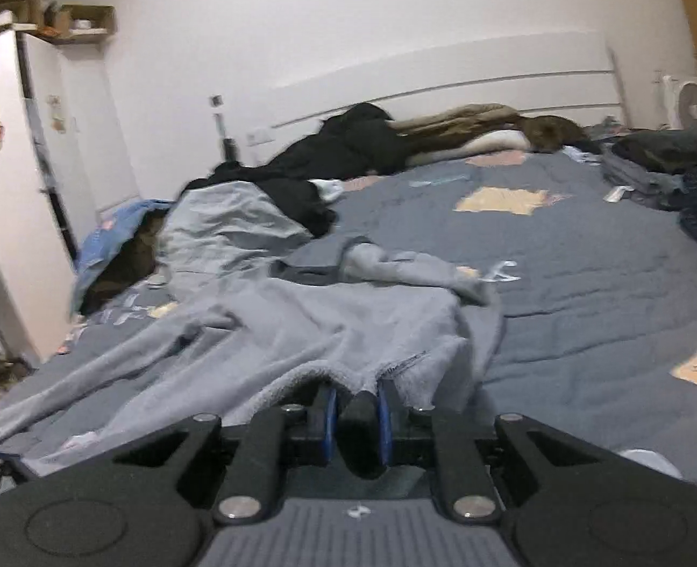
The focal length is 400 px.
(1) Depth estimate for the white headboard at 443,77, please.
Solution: Approximately 1.60 m.
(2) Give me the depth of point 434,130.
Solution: About 1.42 m from the camera.
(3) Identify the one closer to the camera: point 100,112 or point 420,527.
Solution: Point 420,527 is closest.
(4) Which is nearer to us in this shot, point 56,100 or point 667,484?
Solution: That's point 667,484.
